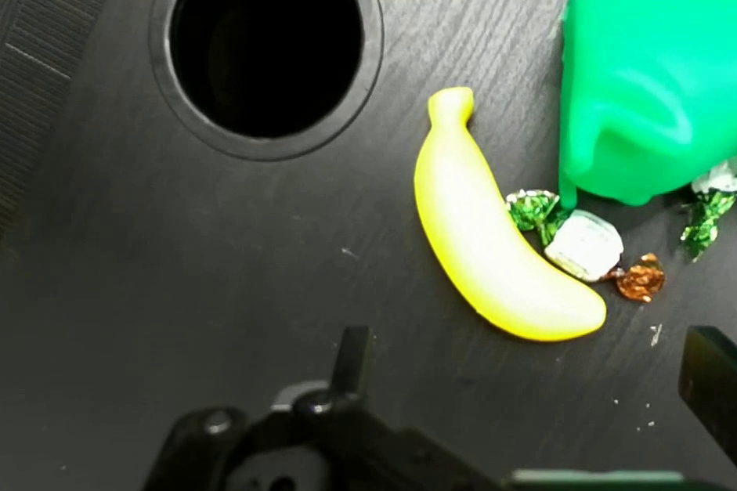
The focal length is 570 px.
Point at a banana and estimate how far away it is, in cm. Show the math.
Location: (519, 292)
Opposite edges: (428, 133), (558, 340)
Apparent size = √((558 − 428)² + (340 − 133)²) = 244 px
True size ≈ 8.7 cm
Depth = focal length × true size / apparent size = 570 × 8.7 / 244 = 20.3 cm
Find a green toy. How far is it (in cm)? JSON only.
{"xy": [707, 79], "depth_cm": 14.9}
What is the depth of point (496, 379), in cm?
21.9
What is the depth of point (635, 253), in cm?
21.0
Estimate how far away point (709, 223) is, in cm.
19.8
